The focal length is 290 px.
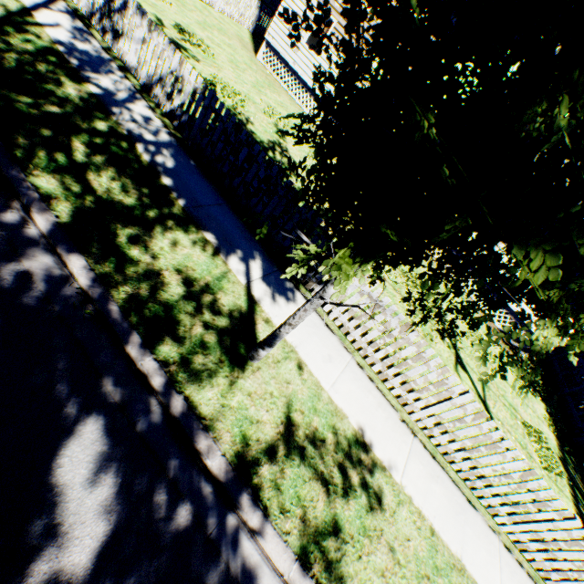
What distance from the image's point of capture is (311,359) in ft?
16.2

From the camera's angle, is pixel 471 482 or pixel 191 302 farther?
pixel 471 482

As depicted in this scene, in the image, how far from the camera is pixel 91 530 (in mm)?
2408

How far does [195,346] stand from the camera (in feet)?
12.4

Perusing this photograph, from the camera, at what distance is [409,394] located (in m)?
5.60

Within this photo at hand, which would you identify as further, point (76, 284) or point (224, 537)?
point (76, 284)

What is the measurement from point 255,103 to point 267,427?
38.6 ft

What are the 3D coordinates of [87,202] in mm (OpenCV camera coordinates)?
(-2847, -1249, 4059)

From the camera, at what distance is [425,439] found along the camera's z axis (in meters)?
5.53

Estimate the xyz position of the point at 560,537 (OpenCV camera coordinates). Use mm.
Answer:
(6050, 5537, 6574)

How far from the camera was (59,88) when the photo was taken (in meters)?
5.05

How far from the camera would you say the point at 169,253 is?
441cm

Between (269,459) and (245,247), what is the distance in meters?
3.59

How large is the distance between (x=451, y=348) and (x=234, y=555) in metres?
8.28

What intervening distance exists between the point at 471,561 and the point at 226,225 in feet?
22.5

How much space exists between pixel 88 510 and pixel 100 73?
764 centimetres

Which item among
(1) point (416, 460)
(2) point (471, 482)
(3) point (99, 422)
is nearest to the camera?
(3) point (99, 422)

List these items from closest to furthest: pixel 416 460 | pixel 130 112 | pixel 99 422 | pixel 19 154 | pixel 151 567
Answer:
1. pixel 151 567
2. pixel 99 422
3. pixel 19 154
4. pixel 416 460
5. pixel 130 112

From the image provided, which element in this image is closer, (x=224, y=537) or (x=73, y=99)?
(x=224, y=537)

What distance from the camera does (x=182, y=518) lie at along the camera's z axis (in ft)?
9.20

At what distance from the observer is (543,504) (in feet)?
16.1

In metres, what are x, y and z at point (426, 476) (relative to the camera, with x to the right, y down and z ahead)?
(2.29, 3.15, 4.98)

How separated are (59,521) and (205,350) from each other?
198cm
